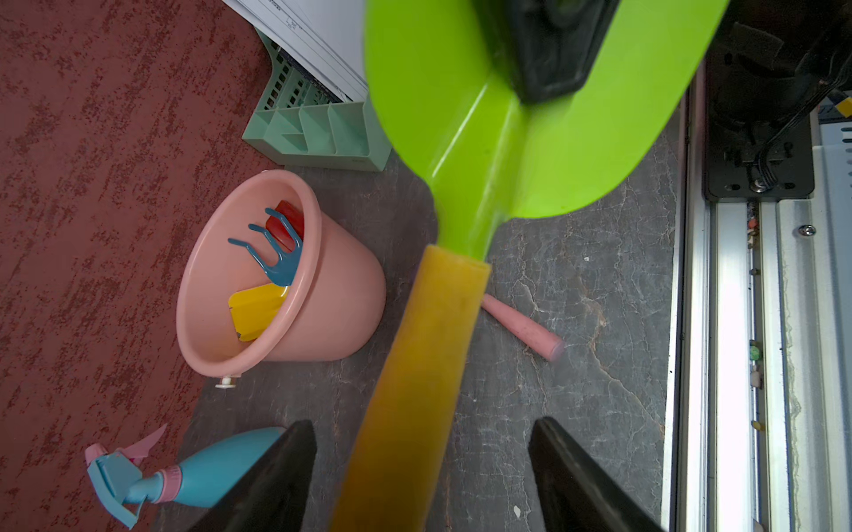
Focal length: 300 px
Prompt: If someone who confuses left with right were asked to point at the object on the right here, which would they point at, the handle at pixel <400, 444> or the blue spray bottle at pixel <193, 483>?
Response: The blue spray bottle

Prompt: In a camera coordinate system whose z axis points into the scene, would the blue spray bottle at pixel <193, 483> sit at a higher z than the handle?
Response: Yes

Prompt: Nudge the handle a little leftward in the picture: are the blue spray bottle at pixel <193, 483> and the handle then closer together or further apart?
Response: Closer together

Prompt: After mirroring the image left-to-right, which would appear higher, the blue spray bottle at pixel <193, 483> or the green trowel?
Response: The green trowel

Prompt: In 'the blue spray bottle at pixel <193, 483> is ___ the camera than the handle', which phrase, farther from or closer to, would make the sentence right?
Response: Farther from

